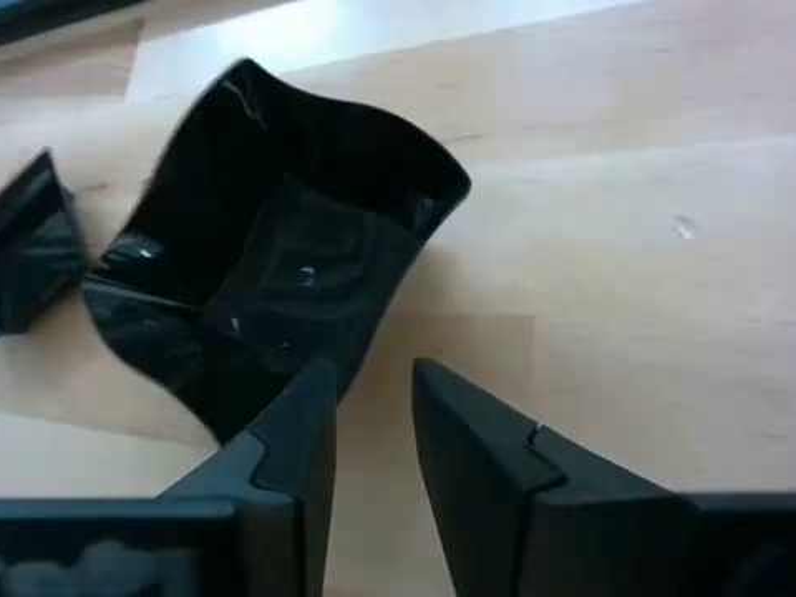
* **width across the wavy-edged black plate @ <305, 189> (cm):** 7.6
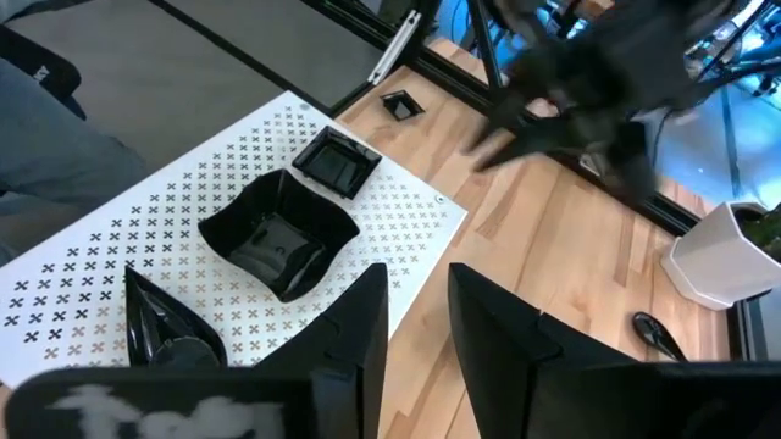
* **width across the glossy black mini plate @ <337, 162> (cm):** 6.2
